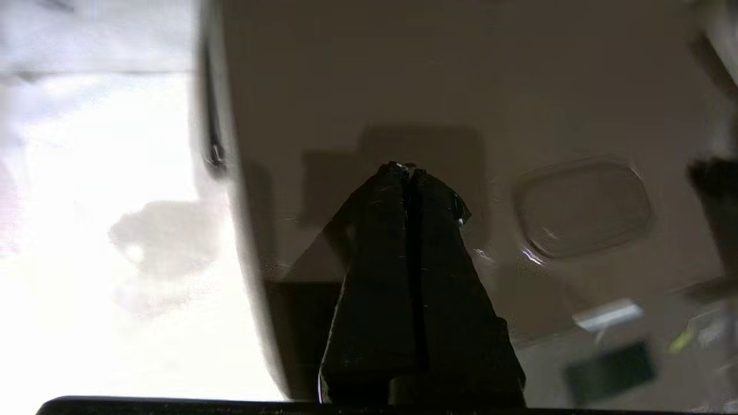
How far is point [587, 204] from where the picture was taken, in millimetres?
180 mm
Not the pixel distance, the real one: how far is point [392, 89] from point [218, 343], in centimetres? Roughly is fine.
26 cm
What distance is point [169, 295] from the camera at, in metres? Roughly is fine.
0.33 m
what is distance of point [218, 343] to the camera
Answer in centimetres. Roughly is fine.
32 cm
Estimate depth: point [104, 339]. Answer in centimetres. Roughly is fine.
31 cm
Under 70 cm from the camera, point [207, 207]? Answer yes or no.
yes
